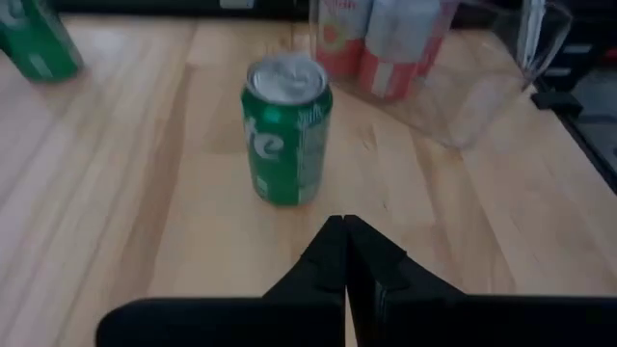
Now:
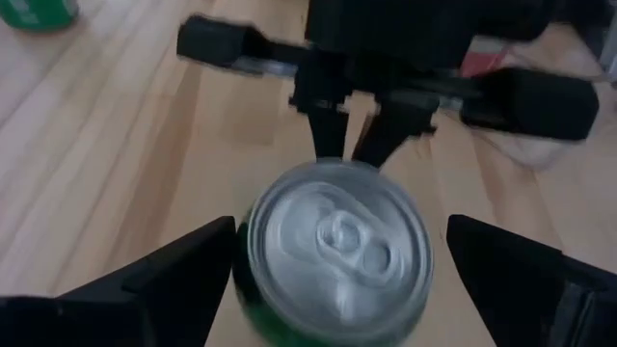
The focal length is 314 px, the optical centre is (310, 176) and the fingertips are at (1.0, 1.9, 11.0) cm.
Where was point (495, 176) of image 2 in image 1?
[427, 158]
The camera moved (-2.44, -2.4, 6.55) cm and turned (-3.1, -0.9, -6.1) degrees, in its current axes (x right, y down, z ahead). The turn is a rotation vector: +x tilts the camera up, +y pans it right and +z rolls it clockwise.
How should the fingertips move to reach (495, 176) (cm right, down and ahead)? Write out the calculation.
Same point in image 1: (427, 158)
Lens distortion: small
Corrected for the turn = (427, 158) rotated by (3.1, 0.9, 6.1) degrees = (435, 154)
Shift in x = 435 - 495 = -60 px
Pixels from centre = 435 - 310 = 125 px
Depth = (focal length * move right - pixels from centre * move ahead) / shift = (314 * (-2.44) - 125 * 6.55) / (-60) = (-766.16 - 818.75) / (-60) = -1584.91 / (-60) = 26.4 cm
Right of the camera = (x - centre x) * depth / focal length = (495 - 310) * 26.4 / 314 = 15.6 cm
Down from the camera = (y - centre y) * depth / focal length = (176 - 176) * 26.4 / 314 = 0.0 cm
Offset = (right, down, depth) - fingertips = (15.6, 0.0, 26.4) - (1.0, 1.9, 11.0) = (14.6, -1.9, 15.4) cm
Between the fingers? no
